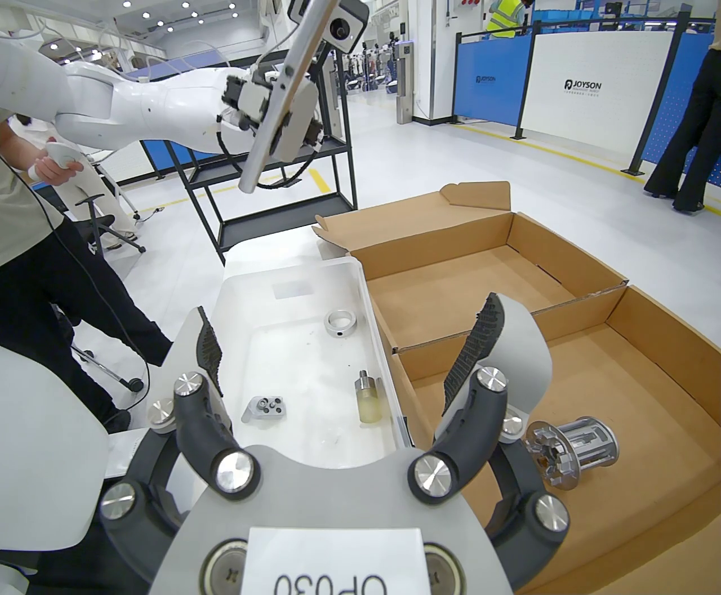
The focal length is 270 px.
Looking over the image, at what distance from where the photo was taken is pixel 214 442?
0.221 feet

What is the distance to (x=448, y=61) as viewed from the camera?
3.516 metres

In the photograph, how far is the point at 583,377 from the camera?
30.6 cm

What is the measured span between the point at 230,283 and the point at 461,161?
3.222 m

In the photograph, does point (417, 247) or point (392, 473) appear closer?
point (392, 473)

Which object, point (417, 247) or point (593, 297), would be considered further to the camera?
point (417, 247)

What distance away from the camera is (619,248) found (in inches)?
59.94

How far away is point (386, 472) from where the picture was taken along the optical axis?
0.060 meters

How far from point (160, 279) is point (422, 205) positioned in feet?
6.828

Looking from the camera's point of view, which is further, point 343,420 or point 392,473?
point 343,420

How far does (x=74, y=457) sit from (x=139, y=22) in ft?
21.938

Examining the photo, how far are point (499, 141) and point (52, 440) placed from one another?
14.047 feet

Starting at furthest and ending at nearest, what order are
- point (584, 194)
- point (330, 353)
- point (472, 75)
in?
point (472, 75)
point (584, 194)
point (330, 353)

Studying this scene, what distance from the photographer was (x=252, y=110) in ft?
0.767

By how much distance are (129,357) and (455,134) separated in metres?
4.332

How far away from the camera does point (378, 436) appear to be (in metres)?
0.289

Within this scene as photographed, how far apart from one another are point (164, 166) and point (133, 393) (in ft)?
12.587

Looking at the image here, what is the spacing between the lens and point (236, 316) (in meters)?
0.391

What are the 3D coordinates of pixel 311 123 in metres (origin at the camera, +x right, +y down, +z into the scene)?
(-0.032, -0.153, 0.235)

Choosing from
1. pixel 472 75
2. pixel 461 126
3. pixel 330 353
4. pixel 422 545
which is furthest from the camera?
pixel 461 126

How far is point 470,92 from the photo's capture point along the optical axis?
3649 millimetres

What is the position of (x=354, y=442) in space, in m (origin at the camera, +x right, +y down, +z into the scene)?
(0.007, 0.155, 0.290)

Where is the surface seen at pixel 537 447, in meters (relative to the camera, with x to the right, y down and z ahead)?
(0.174, 0.137, 0.239)
